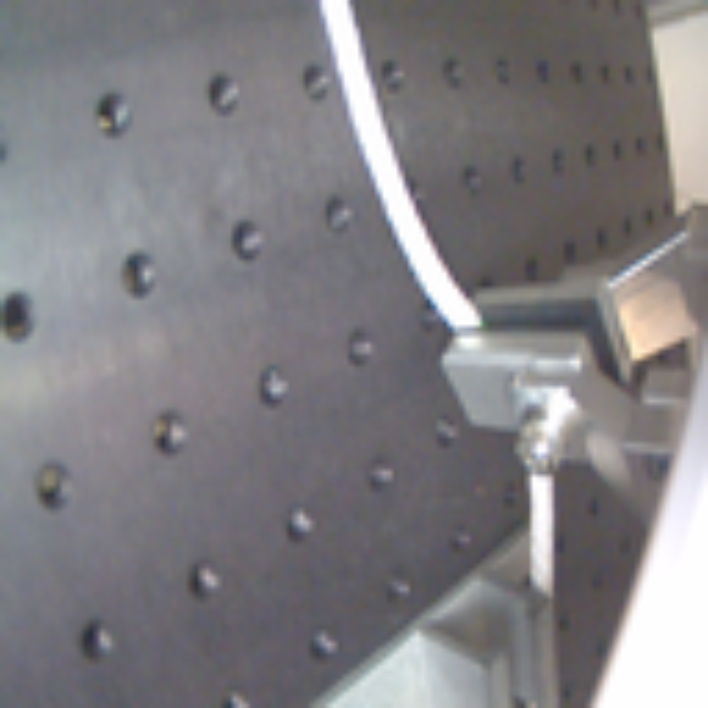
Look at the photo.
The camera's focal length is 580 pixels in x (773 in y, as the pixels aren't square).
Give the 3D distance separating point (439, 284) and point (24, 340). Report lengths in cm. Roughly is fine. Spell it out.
nine centimetres
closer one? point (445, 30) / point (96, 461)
point (96, 461)
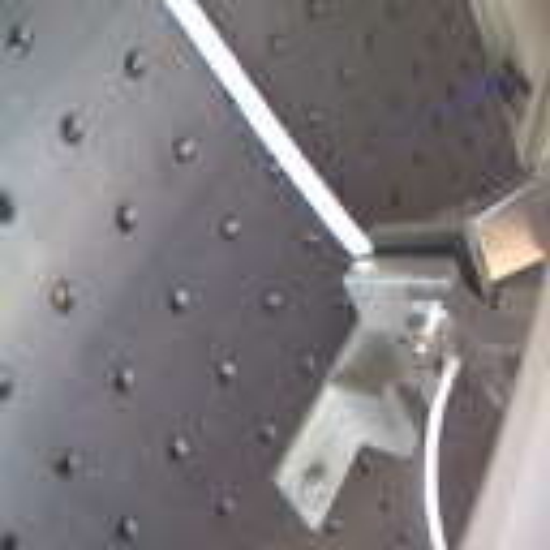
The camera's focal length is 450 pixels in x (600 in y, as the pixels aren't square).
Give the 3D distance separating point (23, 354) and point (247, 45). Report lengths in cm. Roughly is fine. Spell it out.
ten centimetres
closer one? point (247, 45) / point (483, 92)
point (247, 45)
